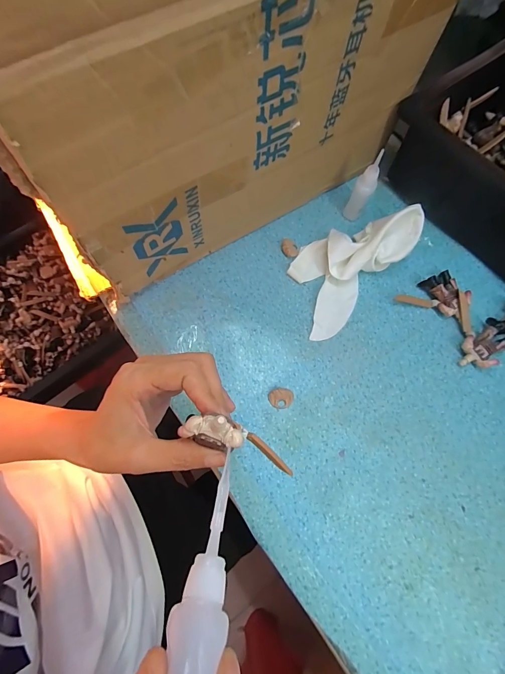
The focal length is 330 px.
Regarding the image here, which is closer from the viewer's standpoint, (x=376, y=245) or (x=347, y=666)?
(x=347, y=666)

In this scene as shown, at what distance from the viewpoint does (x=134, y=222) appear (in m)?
0.26

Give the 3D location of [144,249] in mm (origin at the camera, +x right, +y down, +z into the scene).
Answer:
(-100, -81, 300)

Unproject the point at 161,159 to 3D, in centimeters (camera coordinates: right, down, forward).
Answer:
(-6.3, -12.4, 22.8)

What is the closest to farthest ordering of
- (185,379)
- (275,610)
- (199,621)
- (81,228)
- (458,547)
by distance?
(199,621)
(185,379)
(81,228)
(458,547)
(275,610)

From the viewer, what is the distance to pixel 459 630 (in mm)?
273

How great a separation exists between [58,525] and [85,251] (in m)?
0.30

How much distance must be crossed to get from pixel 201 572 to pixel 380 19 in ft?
1.19

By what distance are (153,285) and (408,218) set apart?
28.8cm

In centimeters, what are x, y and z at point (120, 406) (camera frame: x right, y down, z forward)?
(-7.9, 4.2, 19.5)

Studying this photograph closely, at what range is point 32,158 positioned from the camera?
0.18 m

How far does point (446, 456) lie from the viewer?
1.041 ft

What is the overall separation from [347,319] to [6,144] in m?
0.31

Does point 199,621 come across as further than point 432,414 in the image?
No

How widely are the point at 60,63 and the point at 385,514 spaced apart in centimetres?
39.2

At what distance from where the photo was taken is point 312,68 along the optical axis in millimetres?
238

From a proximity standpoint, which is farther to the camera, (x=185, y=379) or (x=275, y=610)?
(x=275, y=610)

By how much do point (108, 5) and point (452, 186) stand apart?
351mm

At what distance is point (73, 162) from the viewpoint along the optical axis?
0.19m

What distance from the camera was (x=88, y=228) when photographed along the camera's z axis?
233mm

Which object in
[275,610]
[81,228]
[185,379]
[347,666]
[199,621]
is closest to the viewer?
[199,621]

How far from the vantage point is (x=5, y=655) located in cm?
22.0

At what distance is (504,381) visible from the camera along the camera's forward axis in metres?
0.34
